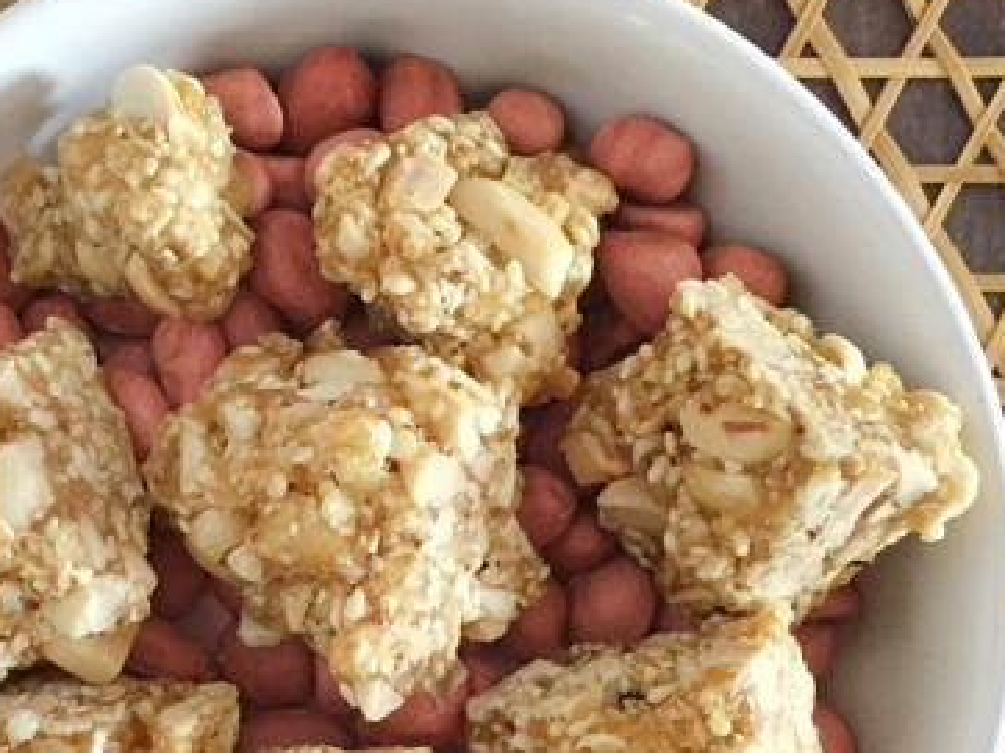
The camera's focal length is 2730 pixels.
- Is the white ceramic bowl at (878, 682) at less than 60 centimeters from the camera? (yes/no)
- Yes.
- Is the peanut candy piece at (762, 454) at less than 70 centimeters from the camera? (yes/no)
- Yes.
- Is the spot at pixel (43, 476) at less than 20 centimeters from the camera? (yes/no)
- No.
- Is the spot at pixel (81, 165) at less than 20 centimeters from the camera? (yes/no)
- No.
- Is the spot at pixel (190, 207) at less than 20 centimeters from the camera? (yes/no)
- No.
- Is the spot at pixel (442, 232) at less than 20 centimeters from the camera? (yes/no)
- No.
